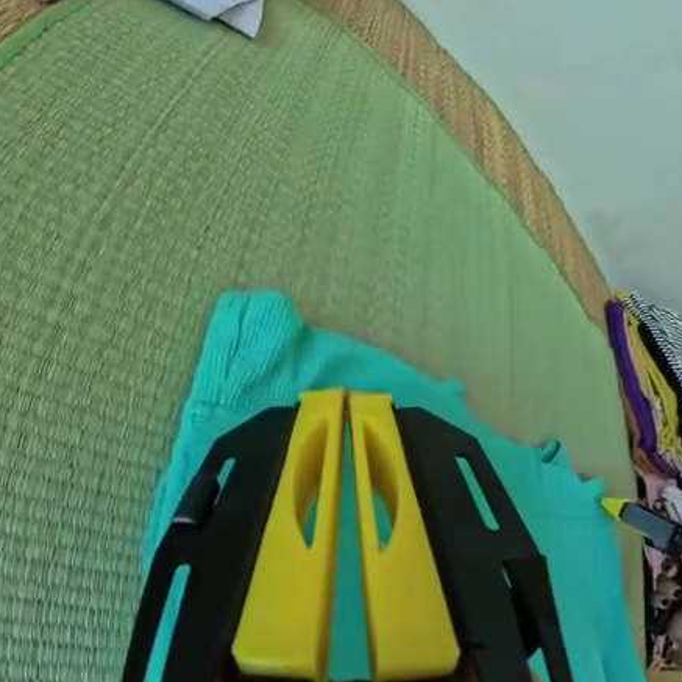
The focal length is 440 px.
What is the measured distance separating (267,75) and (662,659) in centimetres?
125.4

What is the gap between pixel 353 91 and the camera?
44.0cm

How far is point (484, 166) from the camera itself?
0.64 meters

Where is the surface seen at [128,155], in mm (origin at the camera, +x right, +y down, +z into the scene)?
(-125, -114, 236)

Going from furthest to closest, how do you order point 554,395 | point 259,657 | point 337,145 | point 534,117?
point 534,117 → point 554,395 → point 337,145 → point 259,657

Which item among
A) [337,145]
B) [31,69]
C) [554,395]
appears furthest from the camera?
[554,395]

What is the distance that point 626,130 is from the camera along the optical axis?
77.4 cm

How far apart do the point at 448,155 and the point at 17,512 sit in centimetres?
58.7

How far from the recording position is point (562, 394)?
1.982 ft

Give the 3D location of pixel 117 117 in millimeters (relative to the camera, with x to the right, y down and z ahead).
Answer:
(-137, -143, 237)

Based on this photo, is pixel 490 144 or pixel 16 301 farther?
pixel 490 144

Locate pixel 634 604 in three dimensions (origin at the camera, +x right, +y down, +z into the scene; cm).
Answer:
(61.9, 52.5, 67.7)

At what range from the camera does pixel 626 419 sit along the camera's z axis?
2.939ft

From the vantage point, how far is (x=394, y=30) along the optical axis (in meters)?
0.58

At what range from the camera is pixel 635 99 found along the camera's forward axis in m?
0.71

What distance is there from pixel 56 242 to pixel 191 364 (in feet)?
0.31

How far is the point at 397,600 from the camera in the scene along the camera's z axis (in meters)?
0.07

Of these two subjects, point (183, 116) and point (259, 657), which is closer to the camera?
point (259, 657)

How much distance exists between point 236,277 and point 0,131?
0.542ft

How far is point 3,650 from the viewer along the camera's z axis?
11.5cm

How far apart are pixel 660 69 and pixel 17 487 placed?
3.549 feet

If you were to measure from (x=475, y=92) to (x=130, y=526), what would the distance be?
0.86 m

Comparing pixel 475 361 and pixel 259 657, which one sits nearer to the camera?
pixel 259 657
